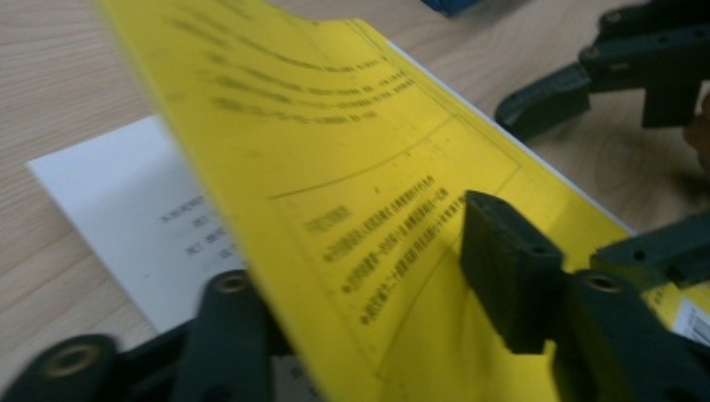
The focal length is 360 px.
[INFO] the surface at (x=640, y=136) z-depth (mm): 204
[INFO] nearer the camera, the surface at (x=255, y=237) or the surface at (x=69, y=133): surface at (x=255, y=237)
[INFO] the surface at (x=555, y=47) camera range (mm): 232
[INFO] the surface at (x=640, y=225) vs the surface at (x=25, y=111) farther: surface at (x=640, y=225)
[INFO] distance camera to the surface at (x=483, y=314) (mm): 96
[INFO] distance from the surface at (x=483, y=314) to the surface at (x=25, y=111) (mm): 172
